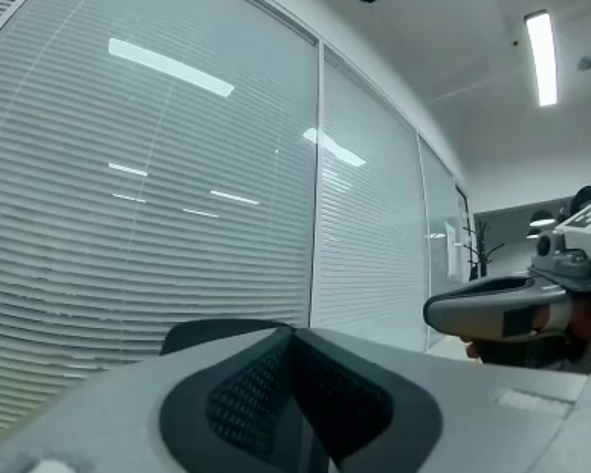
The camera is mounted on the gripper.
In this image, the depth of the surface at (121, 298) is roughly 41.6 cm.
As far as I can tell, the surface at (164, 54) is 48.3 cm from the camera.
Looking through the camera, the surface at (142, 348) is about 43.3 cm away.
A straight line from the surface at (121, 298) to the surface at (164, 54) would be 65.8 cm long.
Looking through the camera, the surface at (377, 43) is about 138.7 cm away.
